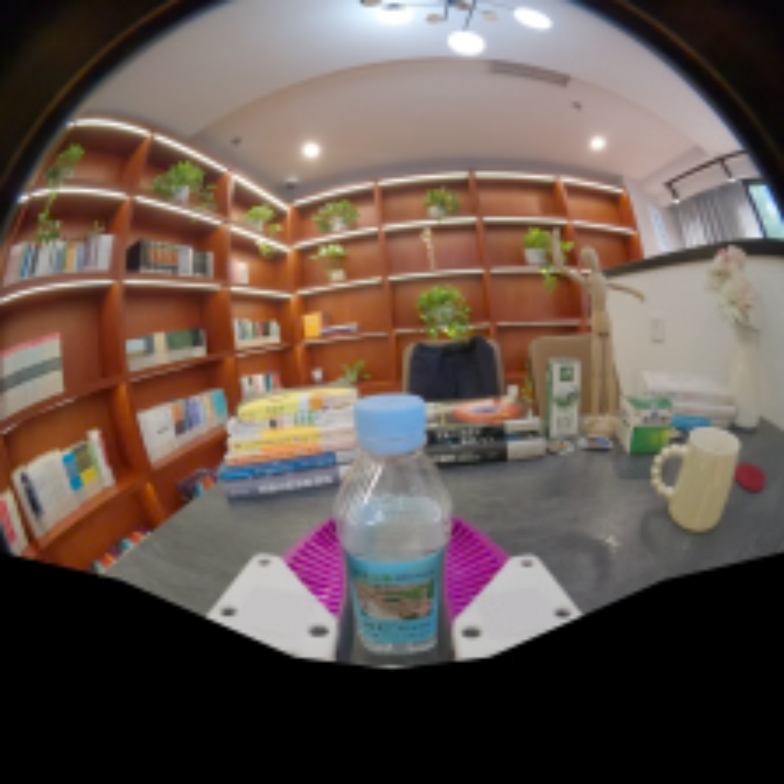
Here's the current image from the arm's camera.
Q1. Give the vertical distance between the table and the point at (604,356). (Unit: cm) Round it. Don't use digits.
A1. fourteen centimetres

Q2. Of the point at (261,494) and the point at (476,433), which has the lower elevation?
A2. the point at (261,494)

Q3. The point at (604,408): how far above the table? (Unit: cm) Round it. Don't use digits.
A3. four centimetres

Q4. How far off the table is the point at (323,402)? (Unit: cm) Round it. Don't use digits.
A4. ten centimetres

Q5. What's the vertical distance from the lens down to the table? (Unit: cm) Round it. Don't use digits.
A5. nineteen centimetres

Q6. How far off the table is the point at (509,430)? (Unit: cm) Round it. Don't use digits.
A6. four centimetres

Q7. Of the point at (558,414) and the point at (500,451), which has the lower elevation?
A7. the point at (500,451)

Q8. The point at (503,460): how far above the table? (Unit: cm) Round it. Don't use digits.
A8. zero centimetres

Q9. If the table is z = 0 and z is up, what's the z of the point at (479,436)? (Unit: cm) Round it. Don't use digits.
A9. three centimetres

